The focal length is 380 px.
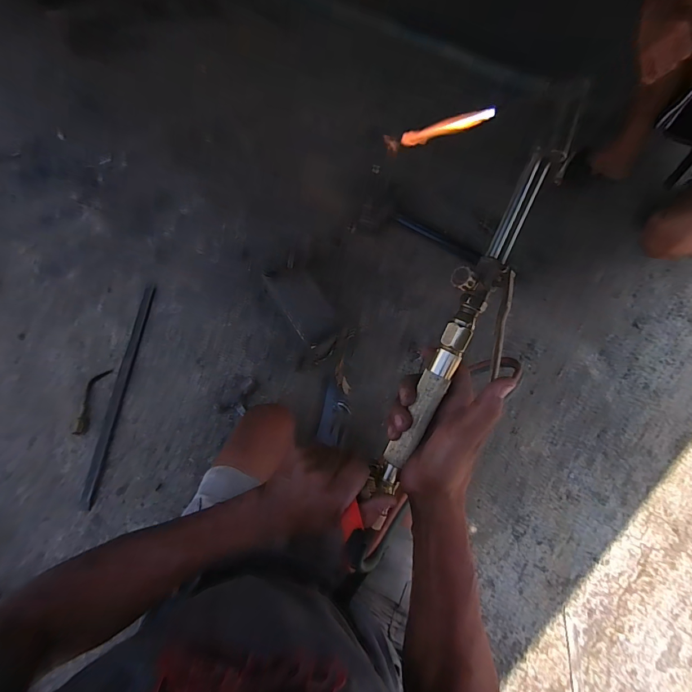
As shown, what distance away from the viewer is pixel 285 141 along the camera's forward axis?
1.116m

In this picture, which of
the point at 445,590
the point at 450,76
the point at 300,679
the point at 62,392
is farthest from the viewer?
the point at 450,76

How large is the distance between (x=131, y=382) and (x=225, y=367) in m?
0.218

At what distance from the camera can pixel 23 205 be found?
40.90 inches

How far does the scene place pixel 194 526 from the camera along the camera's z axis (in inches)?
15.08

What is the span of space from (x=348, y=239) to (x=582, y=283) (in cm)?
63.3

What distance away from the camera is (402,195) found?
1.028 meters

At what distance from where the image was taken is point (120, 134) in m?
1.114

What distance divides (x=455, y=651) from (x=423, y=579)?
0.060m

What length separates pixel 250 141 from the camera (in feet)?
3.696

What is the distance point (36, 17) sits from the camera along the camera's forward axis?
1278mm

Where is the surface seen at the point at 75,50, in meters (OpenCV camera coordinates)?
(-0.801, -0.875, 1.129)

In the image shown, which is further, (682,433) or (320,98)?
(320,98)

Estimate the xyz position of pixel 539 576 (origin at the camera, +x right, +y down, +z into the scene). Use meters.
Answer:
(0.404, 0.481, 0.796)

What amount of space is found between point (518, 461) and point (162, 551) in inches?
29.79

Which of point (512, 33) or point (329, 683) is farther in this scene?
point (512, 33)

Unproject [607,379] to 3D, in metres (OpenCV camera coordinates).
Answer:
(0.639, 0.082, 0.934)

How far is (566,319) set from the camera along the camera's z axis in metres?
0.968

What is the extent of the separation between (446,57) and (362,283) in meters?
1.014

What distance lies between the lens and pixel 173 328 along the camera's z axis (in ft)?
3.058

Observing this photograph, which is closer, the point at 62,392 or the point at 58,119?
the point at 62,392

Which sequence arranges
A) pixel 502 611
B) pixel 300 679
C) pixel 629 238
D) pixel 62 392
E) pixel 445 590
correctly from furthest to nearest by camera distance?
1. pixel 629 238
2. pixel 62 392
3. pixel 502 611
4. pixel 445 590
5. pixel 300 679

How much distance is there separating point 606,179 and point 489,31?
3.094 ft
